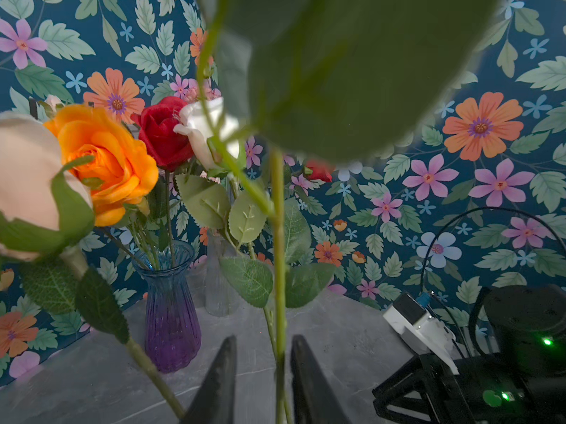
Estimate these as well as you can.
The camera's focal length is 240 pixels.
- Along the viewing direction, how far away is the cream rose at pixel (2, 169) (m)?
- 0.081 metres.
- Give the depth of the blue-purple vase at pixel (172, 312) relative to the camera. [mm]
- 408 millimetres.
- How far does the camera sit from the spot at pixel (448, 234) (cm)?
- 58.9 centimetres.
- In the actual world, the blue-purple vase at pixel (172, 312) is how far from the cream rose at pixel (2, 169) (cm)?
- 38.5 centimetres.
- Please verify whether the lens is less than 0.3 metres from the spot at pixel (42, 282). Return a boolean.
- True
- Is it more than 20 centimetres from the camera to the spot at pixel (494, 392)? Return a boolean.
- True
